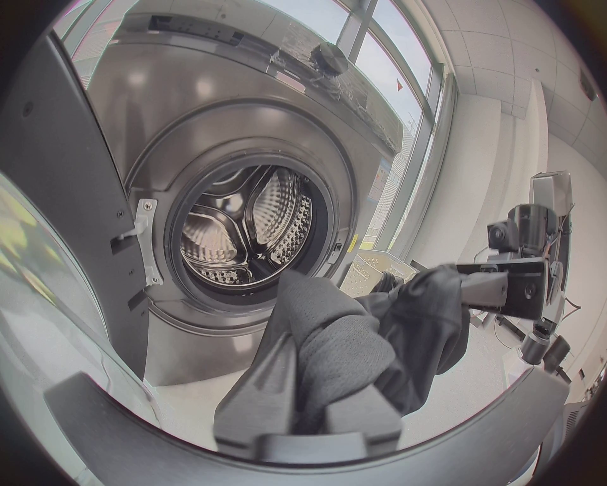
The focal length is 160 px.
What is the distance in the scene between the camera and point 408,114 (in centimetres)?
123.2

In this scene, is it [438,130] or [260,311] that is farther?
[438,130]

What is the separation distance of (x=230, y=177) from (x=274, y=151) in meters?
0.292

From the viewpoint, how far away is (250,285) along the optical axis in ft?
1.292

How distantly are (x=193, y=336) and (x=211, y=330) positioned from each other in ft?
0.128

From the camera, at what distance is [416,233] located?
73.55 inches

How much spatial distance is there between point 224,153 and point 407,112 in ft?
6.359

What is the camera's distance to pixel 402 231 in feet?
6.087

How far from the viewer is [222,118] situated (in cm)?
15.5

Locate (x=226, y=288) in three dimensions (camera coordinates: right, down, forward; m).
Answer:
(-0.172, 0.103, 0.343)

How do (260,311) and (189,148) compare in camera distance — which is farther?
(260,311)

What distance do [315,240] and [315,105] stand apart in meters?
0.278

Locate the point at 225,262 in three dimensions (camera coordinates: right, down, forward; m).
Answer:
(-0.275, 0.069, 0.550)

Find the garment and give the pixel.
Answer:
(341, 354)

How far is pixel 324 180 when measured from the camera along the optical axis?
287mm

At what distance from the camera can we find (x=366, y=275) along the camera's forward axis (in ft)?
2.320

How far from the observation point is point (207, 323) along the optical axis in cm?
28.0

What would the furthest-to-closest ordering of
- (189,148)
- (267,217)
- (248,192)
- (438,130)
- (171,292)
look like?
(438,130) → (267,217) → (248,192) → (171,292) → (189,148)
